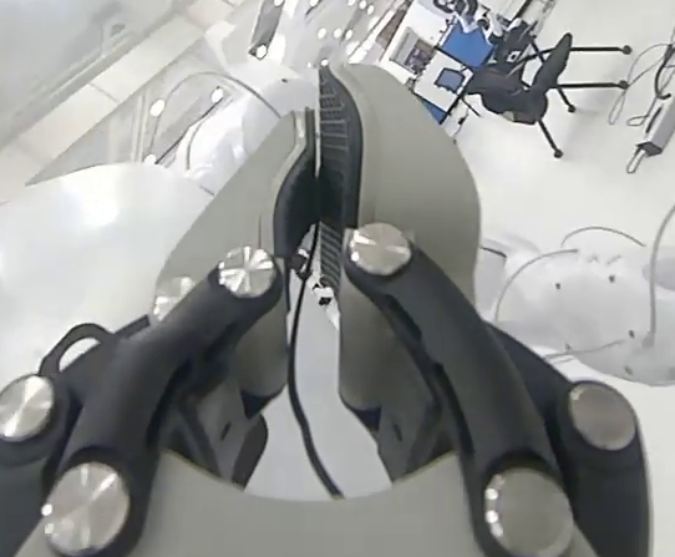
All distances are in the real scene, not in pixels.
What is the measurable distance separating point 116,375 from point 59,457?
1.1 centimetres

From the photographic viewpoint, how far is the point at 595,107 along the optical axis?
3488 millimetres

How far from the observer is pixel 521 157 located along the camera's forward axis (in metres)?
4.11

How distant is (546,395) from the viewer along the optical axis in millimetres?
82

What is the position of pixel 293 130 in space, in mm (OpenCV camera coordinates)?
(-7, -29, 117)

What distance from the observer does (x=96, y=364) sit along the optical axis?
8.4cm

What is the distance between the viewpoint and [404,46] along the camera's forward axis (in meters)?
5.58

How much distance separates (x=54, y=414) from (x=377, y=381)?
0.05 m

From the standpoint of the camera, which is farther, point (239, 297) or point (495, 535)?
point (239, 297)

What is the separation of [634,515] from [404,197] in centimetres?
5.1

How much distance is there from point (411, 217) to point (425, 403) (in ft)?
0.10

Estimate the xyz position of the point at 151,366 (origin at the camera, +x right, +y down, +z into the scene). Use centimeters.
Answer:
(-2.2, 1.1, 7.9)

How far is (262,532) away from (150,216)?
0.29 metres

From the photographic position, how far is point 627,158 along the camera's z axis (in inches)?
111.20

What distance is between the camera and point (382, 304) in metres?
0.09

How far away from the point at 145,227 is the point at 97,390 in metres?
0.26

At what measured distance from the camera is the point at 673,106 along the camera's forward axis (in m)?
2.61

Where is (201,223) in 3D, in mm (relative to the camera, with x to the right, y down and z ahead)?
(-21, -9, 101)

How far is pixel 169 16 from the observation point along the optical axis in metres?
4.97
